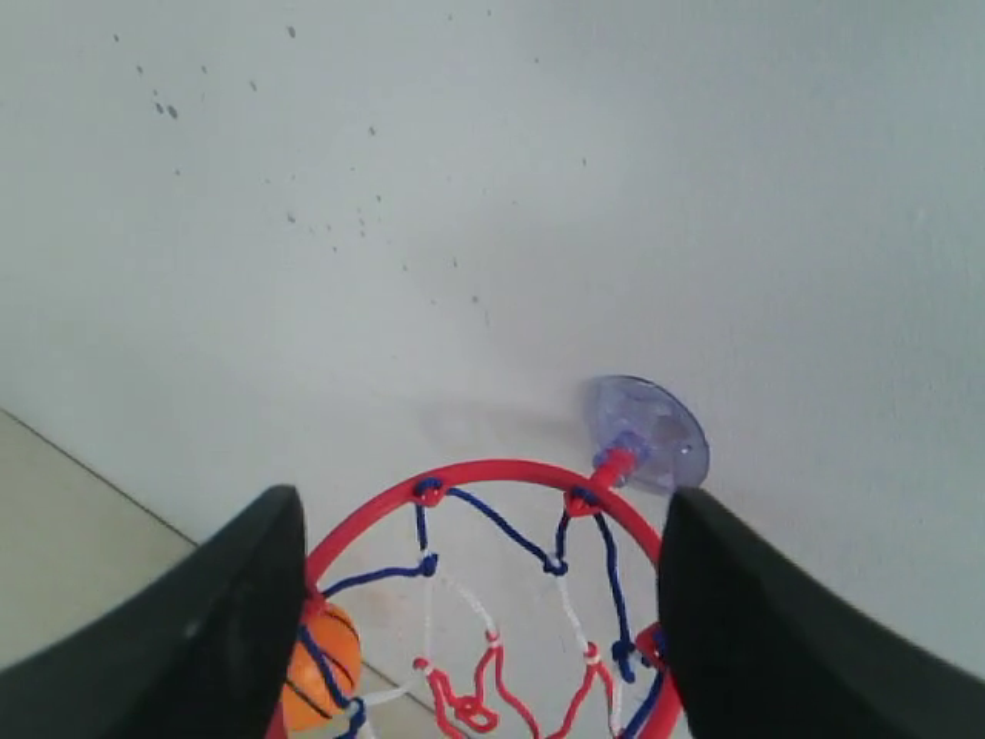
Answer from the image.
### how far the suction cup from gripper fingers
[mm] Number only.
117

